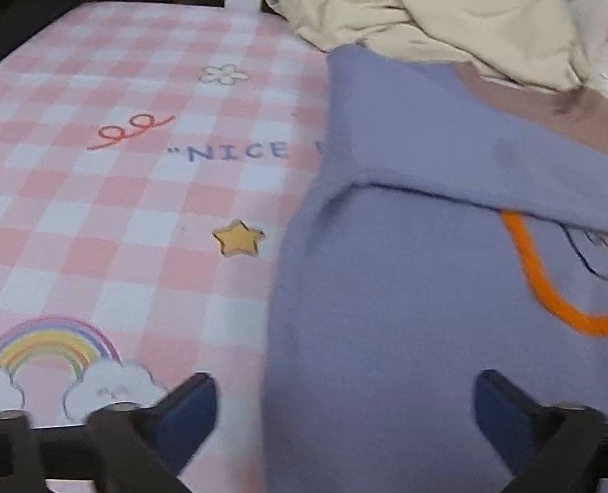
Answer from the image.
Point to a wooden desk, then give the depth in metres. I can't find the wooden desk in this picture.
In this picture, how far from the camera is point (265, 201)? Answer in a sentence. I'd say 0.290 m.
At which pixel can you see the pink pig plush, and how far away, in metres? No pink pig plush in view, so I can't say.
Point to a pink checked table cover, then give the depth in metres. (21, 208), 0.264 m
